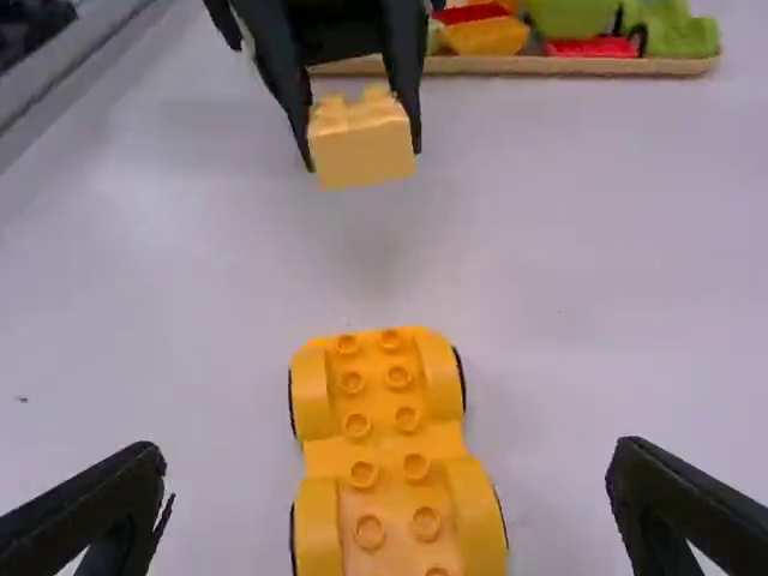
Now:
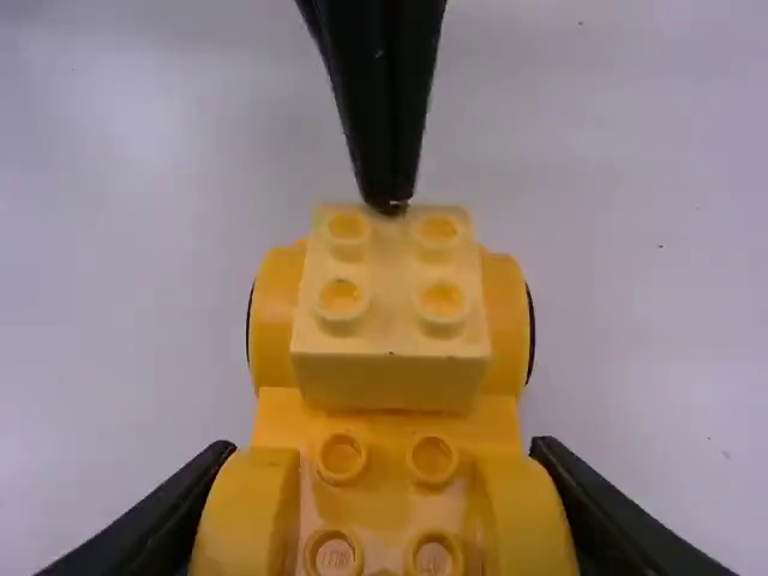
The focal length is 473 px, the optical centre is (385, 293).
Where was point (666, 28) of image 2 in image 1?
[578, 136]
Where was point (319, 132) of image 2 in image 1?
[321, 238]
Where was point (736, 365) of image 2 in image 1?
[610, 392]
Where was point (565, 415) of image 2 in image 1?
[496, 432]
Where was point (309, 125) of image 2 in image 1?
[313, 232]
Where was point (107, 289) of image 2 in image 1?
[182, 364]
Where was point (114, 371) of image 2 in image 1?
[195, 420]
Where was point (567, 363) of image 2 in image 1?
[497, 397]
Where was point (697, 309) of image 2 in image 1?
[588, 355]
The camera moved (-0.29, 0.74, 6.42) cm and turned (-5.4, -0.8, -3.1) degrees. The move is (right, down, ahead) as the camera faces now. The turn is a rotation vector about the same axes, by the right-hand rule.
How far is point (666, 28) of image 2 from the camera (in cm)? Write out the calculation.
Same point in image 1: (578, 136)
Lens distortion: small
Corrected for the turn = (578, 136) rotated by (5.4, 0.8, 3.1) degrees = (603, 95)
Parallax in y = 95 − 28 = 67 px
Pixels from centre = 95 − 293 = -198 px
Depth = (focal length × move down − pixels from centre × move ahead) ÷ parallax = (473 × 0.74 − (-198) × 6.42) ÷ 67 = (350.02 − (-1271.16)) ÷ 67 = 1621.18 ÷ 67 = 24.2 cm
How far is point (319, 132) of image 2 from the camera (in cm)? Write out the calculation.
Same point in image 1: (321, 238)
Lens distortion: small
Corrected for the turn = (321, 238) rotated by (5.4, 0.8, 3.1) degrees = (331, 189)
Parallax in y = 189 − 132 = 57 px
Pixels from centre = 189 − 293 = -104 px
Depth = (focal length × move down − pixels from centre × move ahead) ÷ parallax = (473 × 0.74 − (-104) × 6.42) ÷ 57 = (350.02 − (-667.68)) ÷ 57 = 1017.7 ÷ 57 = 17.9 cm
